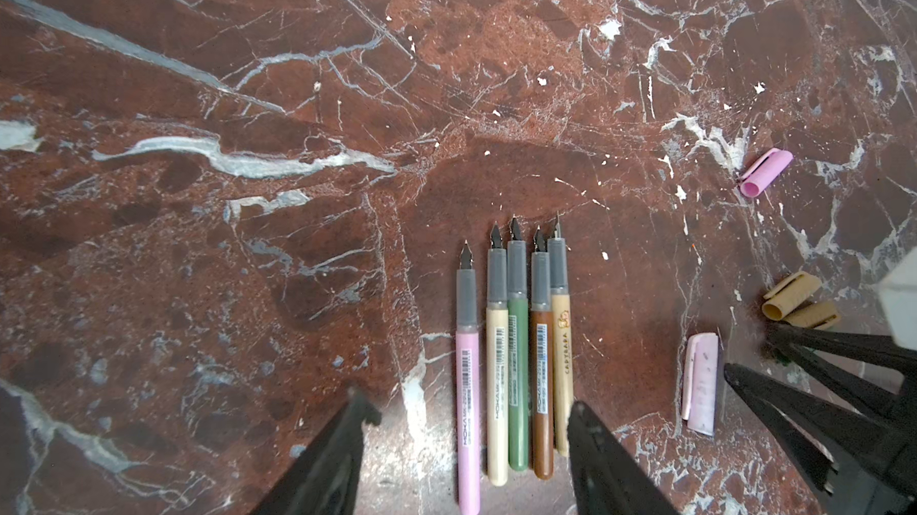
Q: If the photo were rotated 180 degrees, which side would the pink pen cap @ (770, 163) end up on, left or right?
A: Left.
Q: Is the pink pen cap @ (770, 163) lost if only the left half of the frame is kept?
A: Yes.
